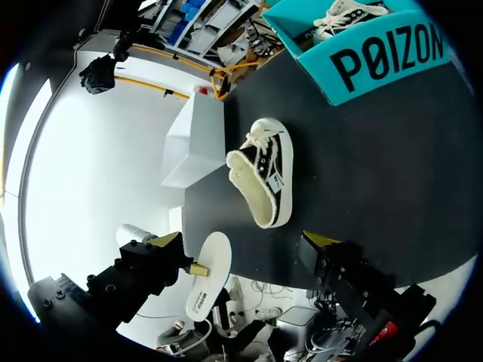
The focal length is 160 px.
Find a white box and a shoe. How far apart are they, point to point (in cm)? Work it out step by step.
White box: at (197, 139), depth ≈ 49.3 cm
Shoe: at (264, 177), depth ≈ 29.5 cm
Difference in the image plane ≈ 22.6 cm
Depth difference = 49.3 - 29.5 = 19.8 cm
Total distance = √(difference in the image plane² + depth difference²) = √(22.6² + 19.8²) = 30.0 cm
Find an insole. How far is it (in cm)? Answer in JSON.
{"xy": [207, 283], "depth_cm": 28.9}
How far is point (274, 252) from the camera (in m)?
0.34
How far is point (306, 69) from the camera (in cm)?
18.8
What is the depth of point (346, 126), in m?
0.25
